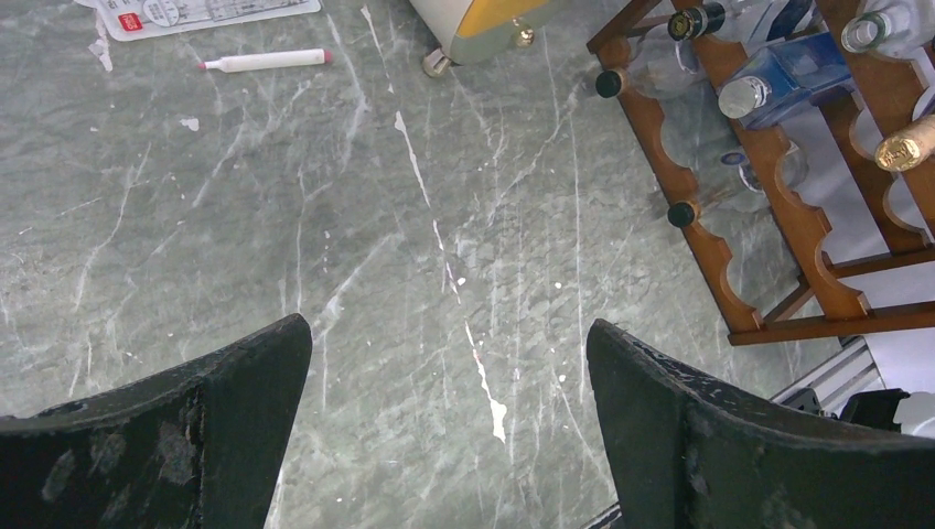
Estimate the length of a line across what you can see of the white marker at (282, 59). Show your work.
Real size ≈ 11.2 cm
Edge pixels: (200, 67), (330, 55)
Size in the image = √((330 − 200)² + (67 − 55)²) = 131 px
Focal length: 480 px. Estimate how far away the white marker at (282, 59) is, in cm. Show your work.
Depth = focal length × real size / size in the image = 480 × 11.2 / 131 = 41.0 cm
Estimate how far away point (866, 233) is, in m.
0.687
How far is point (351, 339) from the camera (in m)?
0.393
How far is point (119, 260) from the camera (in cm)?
33.3
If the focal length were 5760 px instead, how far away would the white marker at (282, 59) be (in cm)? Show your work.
Depth = focal length × real size / size in the image = 5760 × 11.2 / 131 = 492.5 cm
